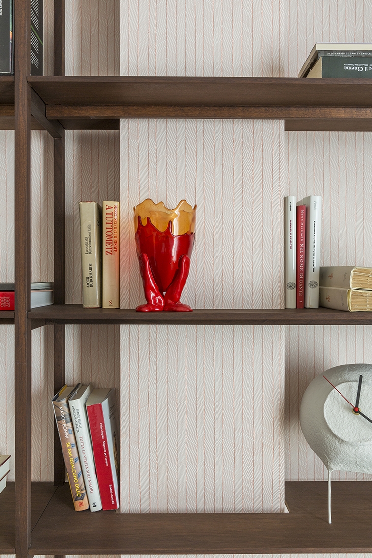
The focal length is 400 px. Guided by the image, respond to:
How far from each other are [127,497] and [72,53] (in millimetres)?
1219

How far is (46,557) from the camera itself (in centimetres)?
114

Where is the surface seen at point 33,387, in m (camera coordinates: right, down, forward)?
(-0.44, 0.31, 1.15)

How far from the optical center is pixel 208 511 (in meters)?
1.02

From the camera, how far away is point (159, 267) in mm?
909

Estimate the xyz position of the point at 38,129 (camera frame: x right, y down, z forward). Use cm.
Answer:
(-41, -41, 109)

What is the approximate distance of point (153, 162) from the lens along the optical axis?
1019mm

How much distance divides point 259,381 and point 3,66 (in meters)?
0.94

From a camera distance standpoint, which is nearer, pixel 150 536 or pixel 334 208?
pixel 150 536

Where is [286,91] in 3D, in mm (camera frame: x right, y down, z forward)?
(227, -424, 898)

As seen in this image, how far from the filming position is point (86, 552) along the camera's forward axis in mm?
840

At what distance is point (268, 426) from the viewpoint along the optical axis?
3.34ft

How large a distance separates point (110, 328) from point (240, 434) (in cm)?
46

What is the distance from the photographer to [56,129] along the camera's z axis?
1.06m

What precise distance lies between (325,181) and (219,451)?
0.81 metres

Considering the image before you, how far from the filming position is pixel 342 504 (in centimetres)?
104

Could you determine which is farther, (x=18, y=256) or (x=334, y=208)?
(x=334, y=208)

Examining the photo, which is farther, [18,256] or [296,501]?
[296,501]

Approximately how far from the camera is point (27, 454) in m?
0.84

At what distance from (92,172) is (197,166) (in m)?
0.32

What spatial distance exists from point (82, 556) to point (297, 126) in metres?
1.35
